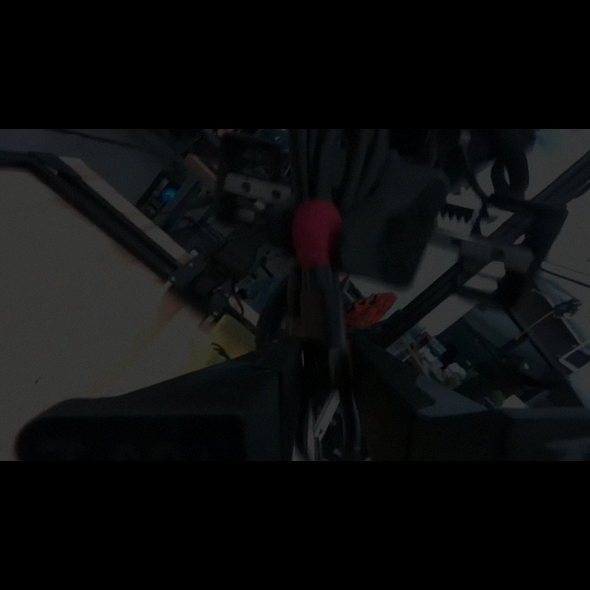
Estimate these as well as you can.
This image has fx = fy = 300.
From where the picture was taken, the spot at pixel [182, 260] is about 72.0 cm away.
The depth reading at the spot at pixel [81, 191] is 58.6 cm.
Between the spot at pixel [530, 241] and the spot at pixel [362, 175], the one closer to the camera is the spot at pixel [362, 175].
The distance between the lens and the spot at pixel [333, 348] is 9.9 cm.
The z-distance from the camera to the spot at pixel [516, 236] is 15.9 cm.
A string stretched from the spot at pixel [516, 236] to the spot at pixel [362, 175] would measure 10.8 cm.
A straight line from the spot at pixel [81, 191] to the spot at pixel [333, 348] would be 69.6 cm long.
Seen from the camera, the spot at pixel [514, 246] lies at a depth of 15.6 cm.
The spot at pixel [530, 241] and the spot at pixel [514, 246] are 0.8 cm apart.
